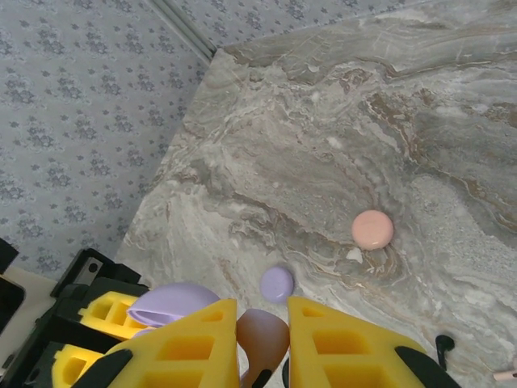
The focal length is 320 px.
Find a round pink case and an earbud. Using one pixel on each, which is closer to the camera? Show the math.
Round pink case: pixel (372, 229), depth ≈ 37.7 cm
Earbud: pixel (262, 336), depth ≈ 8.6 cm
Compare the depths: 8.6 < 37.7
Closer: earbud
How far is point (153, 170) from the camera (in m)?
0.804
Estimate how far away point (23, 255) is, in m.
0.622
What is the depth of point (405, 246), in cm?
36.6
